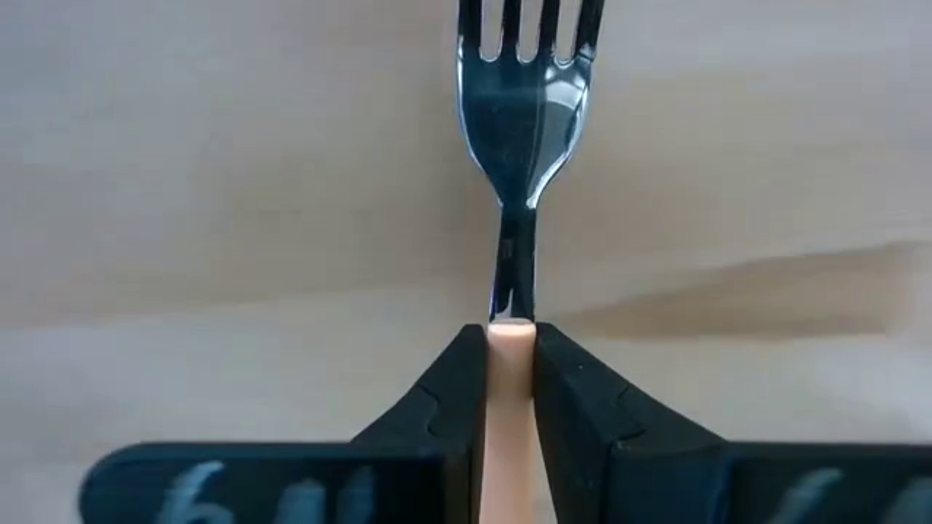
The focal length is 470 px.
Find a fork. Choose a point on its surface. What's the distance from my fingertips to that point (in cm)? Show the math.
Where the fingertips would meet: at (513, 348), depth ≈ 11.0 cm
Fork: at (526, 101), depth ≈ 8.7 cm
Ahead = object depth − fingertip depth = 8.7 − 11.0 = -2.3 cm
Right of the fingertips ≈ 0.0 cm
Down from the fingertips ≈ -5.0 cm
Total distance = √(ahead² + right² + down²) = √((-2.3)² + 0.0² + (-5.0)²) = 5.5 cm
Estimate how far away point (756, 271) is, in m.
0.13
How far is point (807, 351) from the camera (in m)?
0.14
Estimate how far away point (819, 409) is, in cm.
15.5
